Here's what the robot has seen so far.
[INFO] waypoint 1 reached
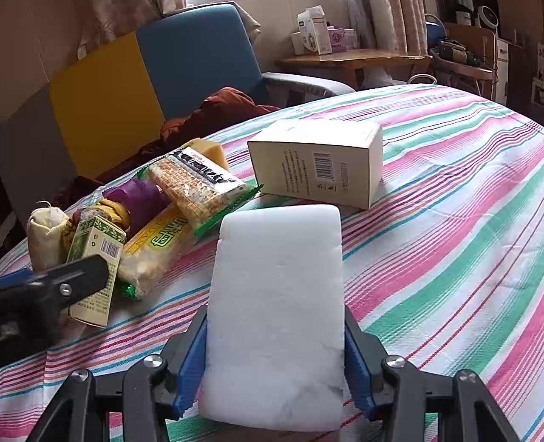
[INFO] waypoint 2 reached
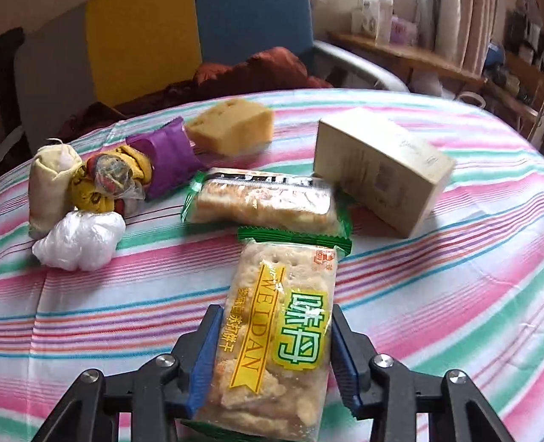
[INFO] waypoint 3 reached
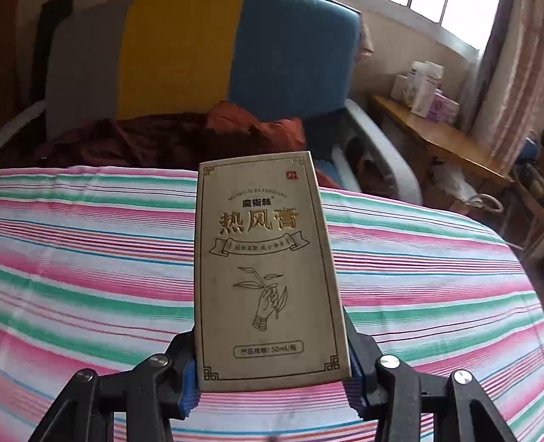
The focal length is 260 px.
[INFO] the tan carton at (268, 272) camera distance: 82 mm
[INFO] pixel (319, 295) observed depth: 78 mm
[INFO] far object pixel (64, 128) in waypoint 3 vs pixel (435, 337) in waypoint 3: pixel (64, 128) in waypoint 3
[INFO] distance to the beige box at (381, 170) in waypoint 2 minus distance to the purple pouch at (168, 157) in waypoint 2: -32 mm
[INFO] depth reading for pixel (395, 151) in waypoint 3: 563 mm
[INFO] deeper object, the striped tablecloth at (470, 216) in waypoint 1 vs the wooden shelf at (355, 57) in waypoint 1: the wooden shelf
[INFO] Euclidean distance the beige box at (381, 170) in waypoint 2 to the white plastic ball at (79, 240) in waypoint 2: 201 mm
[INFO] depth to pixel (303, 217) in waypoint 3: 91 mm
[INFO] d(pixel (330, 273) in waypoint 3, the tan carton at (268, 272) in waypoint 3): 20 mm
